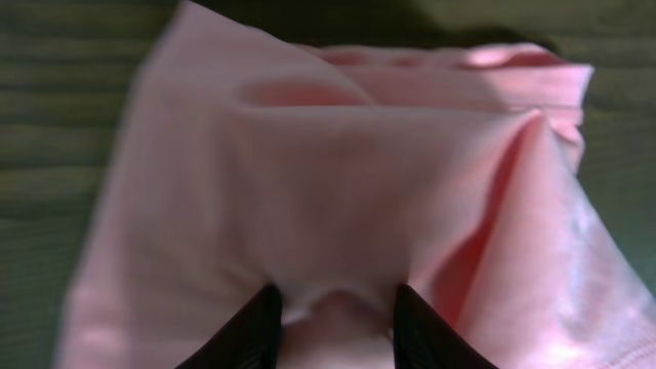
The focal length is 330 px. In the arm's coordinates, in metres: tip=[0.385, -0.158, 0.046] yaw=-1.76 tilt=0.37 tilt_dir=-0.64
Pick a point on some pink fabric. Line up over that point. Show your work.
Pink fabric: at (335, 172)
Going straight down, the gripper lands at: (319, 277)
Gap right in the picture ≈ 0.006 m
Gap up in the picture ≈ 0.036 m
Picture right, in the arm's axes = (cos(yaw), sin(yaw)) = (cos(-1.76), sin(-1.76)) = (-0.188, -0.982)
Picture up, in the arm's axes = (-sin(yaw), cos(yaw)) = (0.982, -0.188)
Move = gap right · picture right + gap up · picture up = 0.006 · (-0.188, -0.982) + 0.036 · (0.982, -0.188) = (0.034, -0.013) m
Goal = tip + move = (0.385, -0.158) + (0.034, -0.013) = (0.419, -0.171) m
Length of the move = √(0.034² + (-0.013)²) = 0.036 m
Lined up before moving (within 0.02 m)? 0.036 ≥ 0.02, so no
